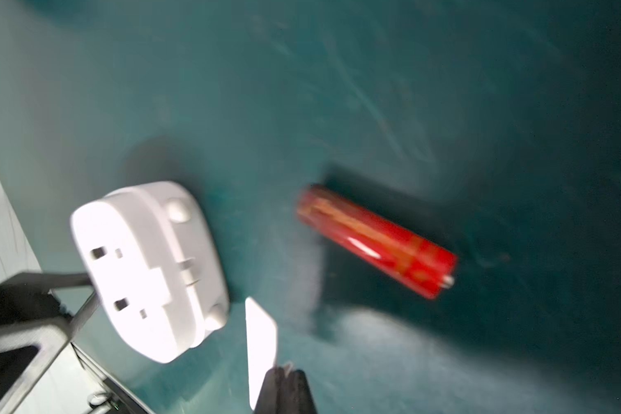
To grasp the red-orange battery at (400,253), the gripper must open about 0.5 in.
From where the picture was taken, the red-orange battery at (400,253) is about 3.1 in away.
